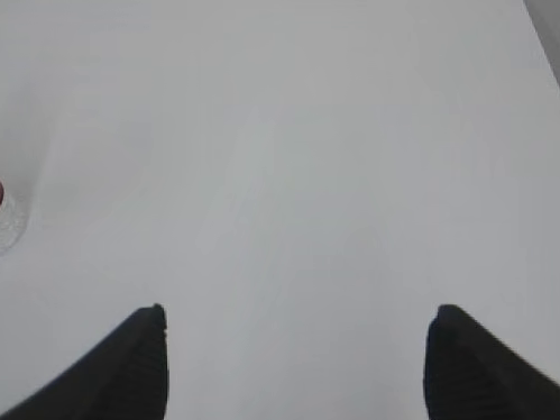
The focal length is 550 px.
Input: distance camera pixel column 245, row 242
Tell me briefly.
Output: Pixel column 245, row 242 sits about 39.9 cm away.
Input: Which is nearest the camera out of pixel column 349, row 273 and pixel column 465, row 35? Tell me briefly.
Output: Pixel column 349, row 273 is in front.
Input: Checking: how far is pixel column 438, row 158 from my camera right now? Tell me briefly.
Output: The depth is 43.6 cm.
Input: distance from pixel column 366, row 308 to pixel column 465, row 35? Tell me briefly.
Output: Close to 31.0 cm.
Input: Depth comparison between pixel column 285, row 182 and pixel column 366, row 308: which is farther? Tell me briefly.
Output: Pixel column 285, row 182 lies farther out.
